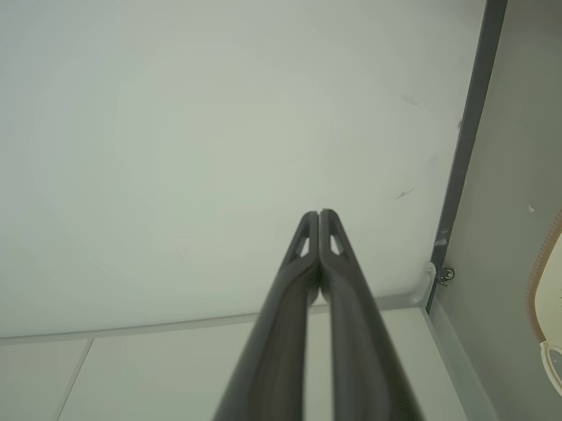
Give me the range from the camera to the spot at [386, 57].
55.9 cm.

Does the spot at [557, 397] appear deeper in the image than the spot at [20, 218]? Reply YES or NO.
NO.

Could you estimate how far the spot at [336, 189] is from the camera?
73.9 cm.

Work out which of the spot at [133, 156] and the spot at [113, 294] is closer to the camera.
The spot at [133, 156].

